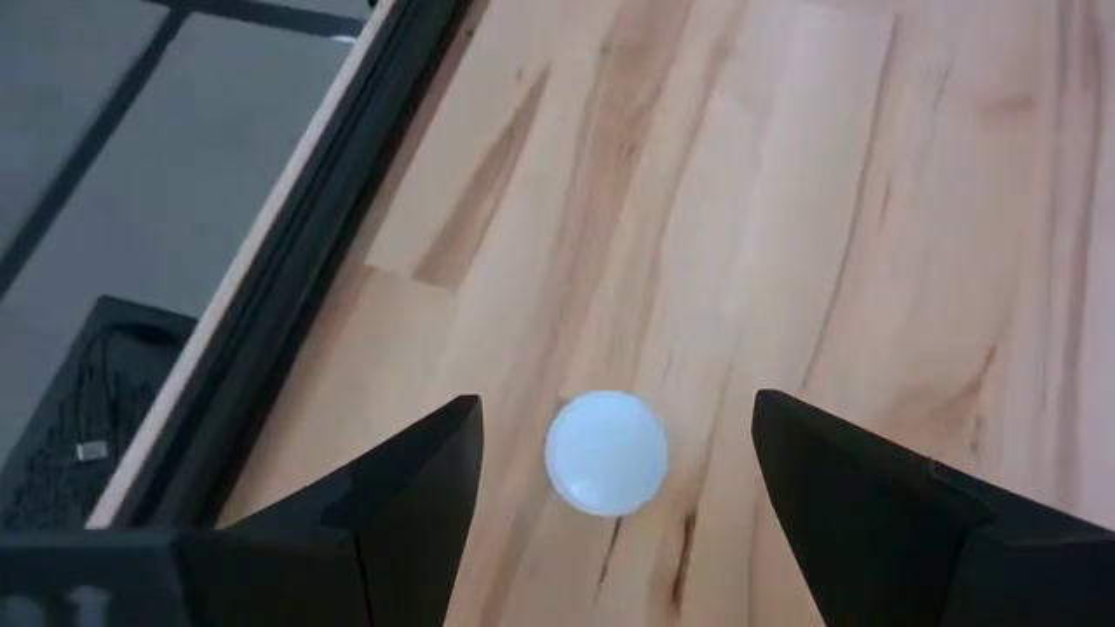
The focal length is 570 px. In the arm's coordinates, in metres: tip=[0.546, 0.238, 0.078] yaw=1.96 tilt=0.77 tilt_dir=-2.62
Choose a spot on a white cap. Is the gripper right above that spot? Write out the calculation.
White cap: at (607, 451)
Going straight down, the gripper lands at: (617, 427)
Gap right in the picture ≈ -0.002 m
Gap up in the picture ≈ -0.006 m
Picture right, in the arm's axes = (cos(yaw), sin(yaw)) = (cos(1.96), sin(1.96)) = (-0.379, 0.925)
Picture up, in the arm's axes = (-sin(yaw), cos(yaw)) = (-0.925, -0.379)
Move = gap right * picture right + gap up * picture up = -0.002 * (-0.379, 0.925) + (-0.006) * (-0.925, -0.379) = (0.006, 0.000) m
New position = tip + move = (0.546, 0.238) + (0.006, 0.000) = (0.552, 0.238) m
Distance to move = sqrt(0.006^2 + 0.000^2) = 0.006 m
Lined up (within 0.02 m)? 0.006 < 0.02, so yes
